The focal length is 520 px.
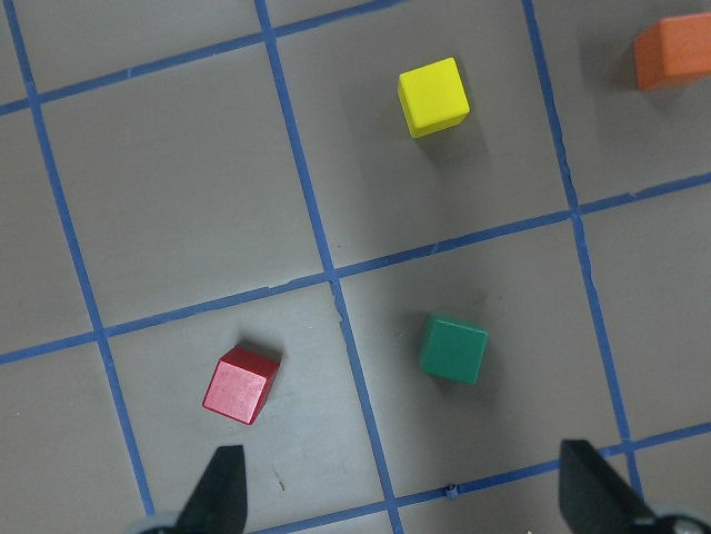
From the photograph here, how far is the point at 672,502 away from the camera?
0.506 m

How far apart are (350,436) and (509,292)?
0.211 meters

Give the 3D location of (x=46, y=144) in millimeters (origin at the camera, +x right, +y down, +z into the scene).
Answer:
(-304, -122, 501)

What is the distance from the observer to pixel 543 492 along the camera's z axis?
509mm

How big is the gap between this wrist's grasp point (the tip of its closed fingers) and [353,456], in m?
0.375

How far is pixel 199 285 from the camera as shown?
50.6 centimetres

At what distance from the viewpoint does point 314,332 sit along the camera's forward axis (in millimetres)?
506

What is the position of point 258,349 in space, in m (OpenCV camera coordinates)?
(-0.099, 0.080, 0.509)

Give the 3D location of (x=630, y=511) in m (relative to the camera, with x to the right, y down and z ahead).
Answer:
(0.058, 0.052, 0.110)

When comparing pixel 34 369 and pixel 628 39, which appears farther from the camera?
pixel 34 369

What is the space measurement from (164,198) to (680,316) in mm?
511

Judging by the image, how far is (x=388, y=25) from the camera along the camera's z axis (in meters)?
0.485

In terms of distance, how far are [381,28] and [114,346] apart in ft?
1.321

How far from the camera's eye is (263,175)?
0.497m

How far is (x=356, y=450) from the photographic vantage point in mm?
511

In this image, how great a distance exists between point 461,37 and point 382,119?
0.106 metres

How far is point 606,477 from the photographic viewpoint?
122mm

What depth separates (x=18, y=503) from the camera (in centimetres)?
52.3

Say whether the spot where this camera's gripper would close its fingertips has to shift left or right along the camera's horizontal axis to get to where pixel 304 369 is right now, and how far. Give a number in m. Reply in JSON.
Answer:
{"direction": "left", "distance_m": 0.065}

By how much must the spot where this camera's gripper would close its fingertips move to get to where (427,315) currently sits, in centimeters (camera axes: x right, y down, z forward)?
(5.4, -1.3, 34.0)

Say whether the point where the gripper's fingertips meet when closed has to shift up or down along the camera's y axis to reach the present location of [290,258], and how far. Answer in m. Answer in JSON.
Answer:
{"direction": "up", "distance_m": 0.068}

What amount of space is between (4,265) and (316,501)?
1.272 ft

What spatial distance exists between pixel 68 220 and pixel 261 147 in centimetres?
20.4
